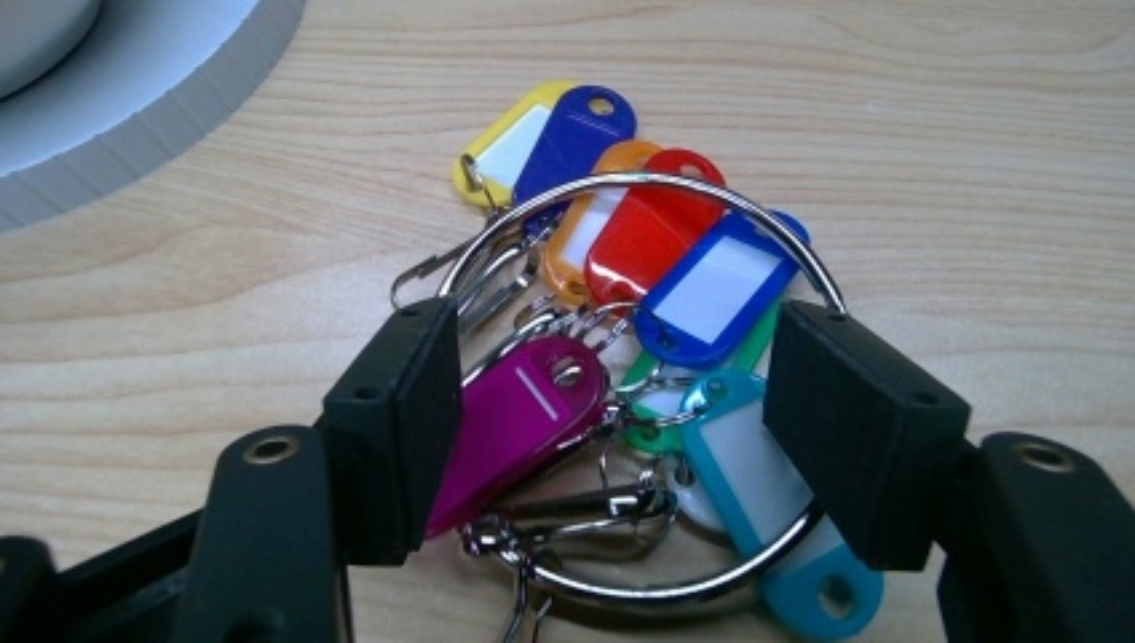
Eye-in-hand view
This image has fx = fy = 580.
**What would a ruler say the blue plastic tag at x=710, y=298 is, lengthwise (mm)? No need to be exact. Answer in a sentence.**
That's around 30 mm.

**Edge to edge, how wide is the blue plastic tag at x=710, y=298 (mm)? No need to be exact. Tell me briefly.**
Roughly 19 mm.

**At what distance from the camera does the blue plastic tag at x=710, y=298 appear (mm)? No need to be exact. Answer in a sentence.**
The depth is 117 mm.

